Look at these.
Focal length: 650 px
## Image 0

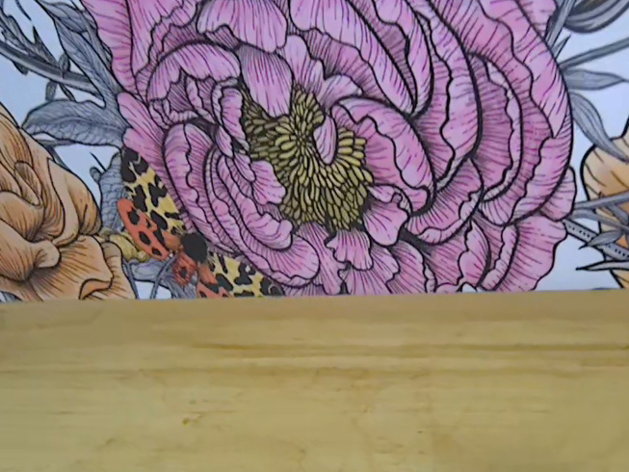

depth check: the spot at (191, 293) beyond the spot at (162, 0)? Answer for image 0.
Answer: Yes.
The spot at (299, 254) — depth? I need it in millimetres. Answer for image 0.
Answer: 505 mm.
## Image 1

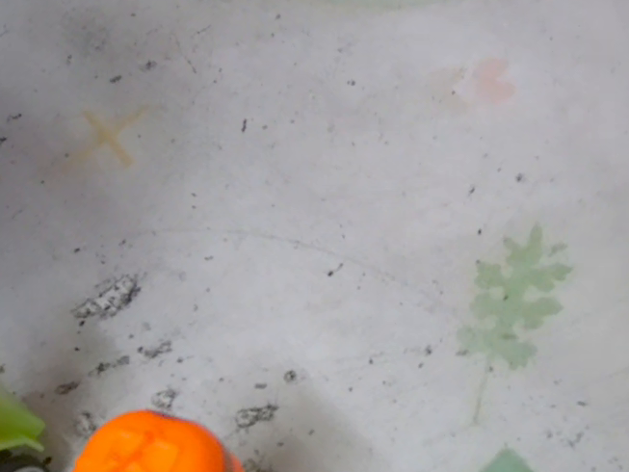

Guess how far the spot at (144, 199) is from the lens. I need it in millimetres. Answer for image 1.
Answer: 201 mm.
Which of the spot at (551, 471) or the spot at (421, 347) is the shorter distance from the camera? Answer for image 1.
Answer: The spot at (551, 471).
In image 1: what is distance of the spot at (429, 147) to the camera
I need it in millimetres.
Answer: 175 mm.
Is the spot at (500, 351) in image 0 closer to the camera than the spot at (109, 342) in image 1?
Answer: No.
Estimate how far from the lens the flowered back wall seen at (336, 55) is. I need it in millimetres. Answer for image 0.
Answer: 410 mm.
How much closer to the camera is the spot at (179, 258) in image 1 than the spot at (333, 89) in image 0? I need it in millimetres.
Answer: 239 mm.
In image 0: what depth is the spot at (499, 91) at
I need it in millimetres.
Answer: 362 mm.
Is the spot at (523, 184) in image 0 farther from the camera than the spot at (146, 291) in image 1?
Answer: Yes.
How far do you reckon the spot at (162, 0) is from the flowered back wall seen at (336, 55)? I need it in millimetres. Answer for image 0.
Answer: 123 mm.
